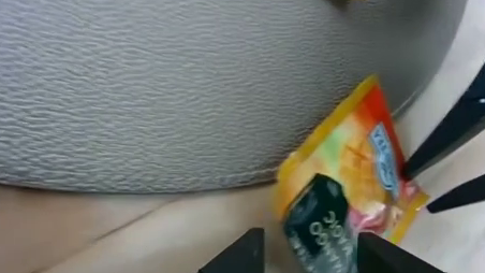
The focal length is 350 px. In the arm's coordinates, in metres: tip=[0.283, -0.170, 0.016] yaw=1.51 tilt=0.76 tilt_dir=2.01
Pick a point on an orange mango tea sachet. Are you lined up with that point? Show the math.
Orange mango tea sachet: pixel (350, 192)
Spot straight below the gripper: (305, 243)
Gap right in the picture ≈ 0.022 m
Gap up in the picture ≈ 0.016 m
Picture right, in the arm's axes = (cos(yaw), sin(yaw)) = (cos(1.51), sin(1.51)) = (0.061, 0.998)
Picture up, in the arm's axes = (-sin(yaw), cos(yaw)) = (-0.998, 0.061)
Move = gap right × picture right + gap up × picture up = 0.022 × (0.061, 0.998) + 0.016 × (-0.998, 0.061) = (-0.015, 0.023) m
Target = tip + move = (0.283, -0.170) + (-0.015, 0.023) = (0.268, -0.147) m
Length of the move = √((-0.015)² + 0.023²) = 0.027 m
Lined up (within 0.02 m)? 0.027 ≥ 0.02, so no
